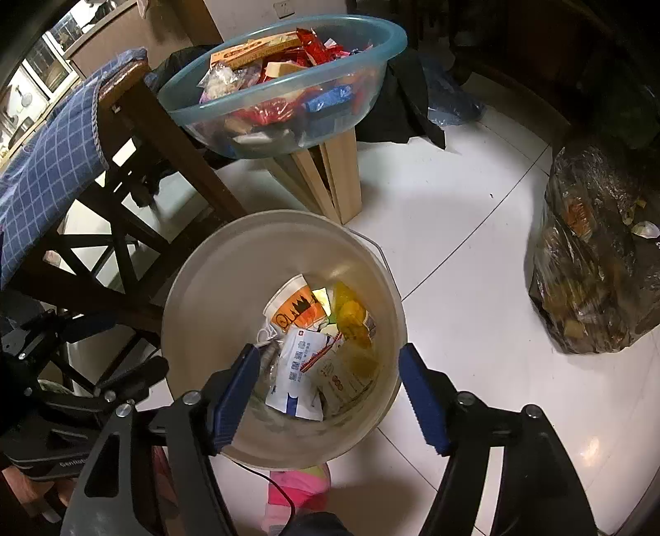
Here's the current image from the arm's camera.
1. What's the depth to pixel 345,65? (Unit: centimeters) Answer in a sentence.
From the lens, pixel 345,65 is about 15.9 cm away.
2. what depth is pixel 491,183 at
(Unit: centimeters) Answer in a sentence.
The range from the camera to pixel 491,183 is 51.2 cm.
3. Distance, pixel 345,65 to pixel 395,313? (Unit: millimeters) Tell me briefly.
Straight-line distance, pixel 345,65 to pixel 395,313: 220 mm.
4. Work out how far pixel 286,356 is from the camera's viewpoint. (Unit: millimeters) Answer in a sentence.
Pixel 286,356 has a depth from the camera of 360 mm.
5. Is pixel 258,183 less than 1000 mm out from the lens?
yes
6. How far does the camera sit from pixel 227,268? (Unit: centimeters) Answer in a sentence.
Seen from the camera, pixel 227,268 lies at a depth of 29.8 cm.
